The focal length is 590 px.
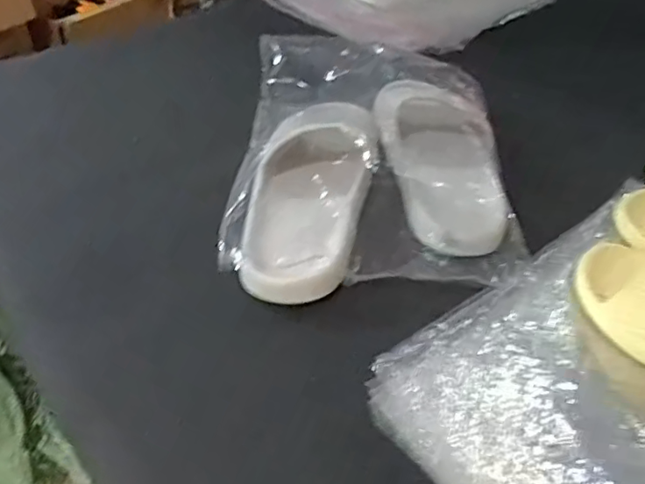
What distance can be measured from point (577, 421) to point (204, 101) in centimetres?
51.2

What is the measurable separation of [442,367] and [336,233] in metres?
0.153

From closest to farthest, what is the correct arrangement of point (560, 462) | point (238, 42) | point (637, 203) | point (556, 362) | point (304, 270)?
1. point (560, 462)
2. point (556, 362)
3. point (304, 270)
4. point (637, 203)
5. point (238, 42)

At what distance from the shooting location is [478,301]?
0.457 meters

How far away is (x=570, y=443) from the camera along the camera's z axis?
0.382m

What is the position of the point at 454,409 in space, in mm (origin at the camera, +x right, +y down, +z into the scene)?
(86, 109, 382)

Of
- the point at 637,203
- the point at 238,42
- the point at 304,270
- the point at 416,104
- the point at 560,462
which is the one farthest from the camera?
the point at 238,42

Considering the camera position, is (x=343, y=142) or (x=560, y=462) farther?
(x=343, y=142)

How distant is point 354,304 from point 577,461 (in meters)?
0.189

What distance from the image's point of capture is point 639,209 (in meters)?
0.524

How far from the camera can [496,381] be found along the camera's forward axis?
0.405 m

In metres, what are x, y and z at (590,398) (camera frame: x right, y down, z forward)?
(0.187, 0.109, 0.409)

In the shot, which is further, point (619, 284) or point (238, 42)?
point (238, 42)

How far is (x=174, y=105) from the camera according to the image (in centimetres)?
71.1

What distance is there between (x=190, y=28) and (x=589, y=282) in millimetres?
486

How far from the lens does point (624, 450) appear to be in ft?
1.254

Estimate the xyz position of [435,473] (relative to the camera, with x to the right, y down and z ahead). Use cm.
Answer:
(6.7, 13.7, 34.7)

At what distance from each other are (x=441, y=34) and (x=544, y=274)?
52.2 centimetres

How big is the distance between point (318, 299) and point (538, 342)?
17.0 centimetres

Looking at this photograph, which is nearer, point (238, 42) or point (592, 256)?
point (592, 256)

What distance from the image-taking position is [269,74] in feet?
2.243

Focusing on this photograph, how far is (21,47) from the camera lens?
87.36 inches

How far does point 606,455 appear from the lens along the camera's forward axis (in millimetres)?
379
